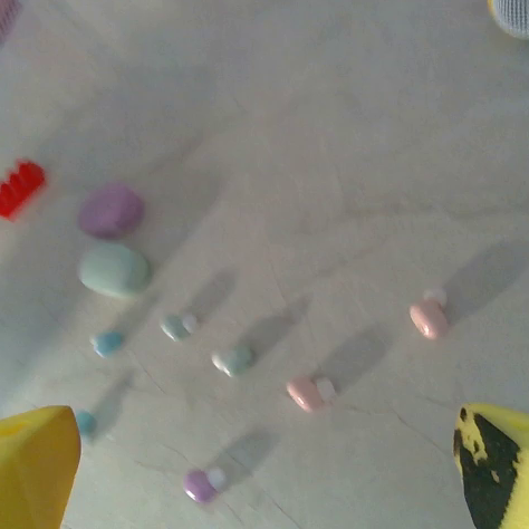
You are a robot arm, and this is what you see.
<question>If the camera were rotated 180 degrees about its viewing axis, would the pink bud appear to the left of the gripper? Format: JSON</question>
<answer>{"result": "yes"}</answer>
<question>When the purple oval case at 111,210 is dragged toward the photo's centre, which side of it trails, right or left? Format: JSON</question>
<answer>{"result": "left"}</answer>
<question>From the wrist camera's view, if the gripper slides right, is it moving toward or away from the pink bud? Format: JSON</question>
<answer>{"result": "toward"}</answer>
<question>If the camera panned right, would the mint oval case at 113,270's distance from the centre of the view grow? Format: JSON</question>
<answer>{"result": "yes"}</answer>
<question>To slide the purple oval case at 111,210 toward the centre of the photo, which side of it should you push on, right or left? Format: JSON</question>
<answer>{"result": "left"}</answer>
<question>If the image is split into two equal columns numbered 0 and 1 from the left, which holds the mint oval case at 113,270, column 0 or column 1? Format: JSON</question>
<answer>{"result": "column 0"}</answer>
